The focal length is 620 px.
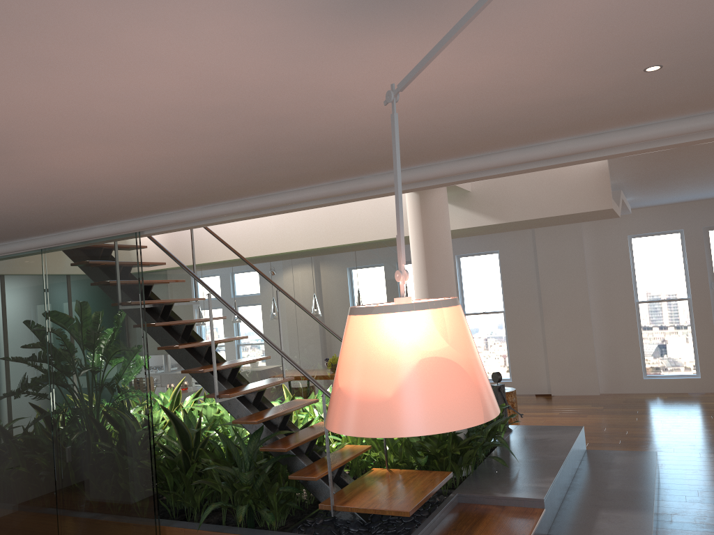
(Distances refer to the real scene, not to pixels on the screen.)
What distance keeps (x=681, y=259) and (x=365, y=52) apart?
8.76m

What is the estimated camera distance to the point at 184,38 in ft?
4.65

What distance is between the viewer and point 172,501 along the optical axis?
13.8ft

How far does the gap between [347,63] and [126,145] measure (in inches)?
39.8

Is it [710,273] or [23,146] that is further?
[710,273]

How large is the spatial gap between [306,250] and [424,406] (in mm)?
5194

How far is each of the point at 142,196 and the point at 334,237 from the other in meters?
2.96

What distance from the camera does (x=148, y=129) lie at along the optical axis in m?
2.08

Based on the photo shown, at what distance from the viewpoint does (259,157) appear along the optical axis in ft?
8.46

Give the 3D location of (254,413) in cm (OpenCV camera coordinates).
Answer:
(-69, 98, 417)

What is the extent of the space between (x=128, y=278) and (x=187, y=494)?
1.49 metres

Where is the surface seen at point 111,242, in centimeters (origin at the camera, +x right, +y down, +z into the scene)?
(-163, -16, 411)

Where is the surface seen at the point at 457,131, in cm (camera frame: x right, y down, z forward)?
(40, -54, 244)

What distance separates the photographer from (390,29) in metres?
1.46

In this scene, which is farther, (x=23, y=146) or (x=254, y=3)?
(x=23, y=146)

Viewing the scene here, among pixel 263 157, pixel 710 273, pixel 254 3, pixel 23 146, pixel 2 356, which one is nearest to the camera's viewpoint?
pixel 254 3

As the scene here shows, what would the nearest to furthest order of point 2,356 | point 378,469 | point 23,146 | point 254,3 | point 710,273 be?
1. point 254,3
2. point 23,146
3. point 378,469
4. point 2,356
5. point 710,273

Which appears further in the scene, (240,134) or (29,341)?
(29,341)

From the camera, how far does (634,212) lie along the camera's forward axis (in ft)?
30.0

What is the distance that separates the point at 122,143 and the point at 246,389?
235 centimetres

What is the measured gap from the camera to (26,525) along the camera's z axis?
4465mm

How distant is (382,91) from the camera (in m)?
1.90

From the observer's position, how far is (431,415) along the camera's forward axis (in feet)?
3.62
